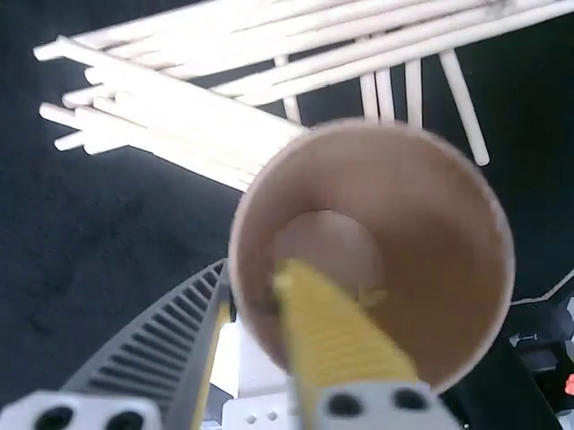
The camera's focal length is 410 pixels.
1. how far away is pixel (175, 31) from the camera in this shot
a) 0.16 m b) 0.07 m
a)
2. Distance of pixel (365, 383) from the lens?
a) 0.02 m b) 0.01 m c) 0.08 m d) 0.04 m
c)
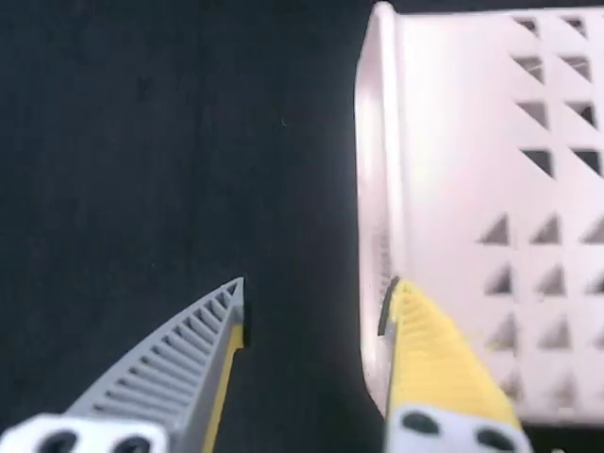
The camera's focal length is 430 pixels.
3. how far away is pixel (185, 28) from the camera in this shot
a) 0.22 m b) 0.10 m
a)
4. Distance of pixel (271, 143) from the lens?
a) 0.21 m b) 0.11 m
a)
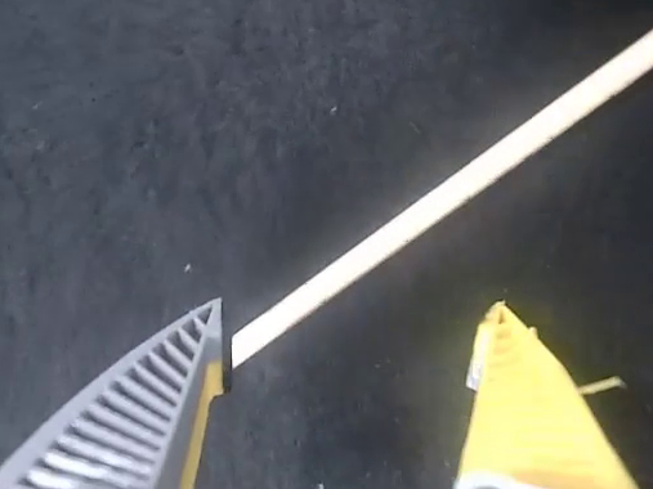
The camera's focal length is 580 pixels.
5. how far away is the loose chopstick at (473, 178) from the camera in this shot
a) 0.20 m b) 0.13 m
b)
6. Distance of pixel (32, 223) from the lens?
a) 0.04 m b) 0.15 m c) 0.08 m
b)
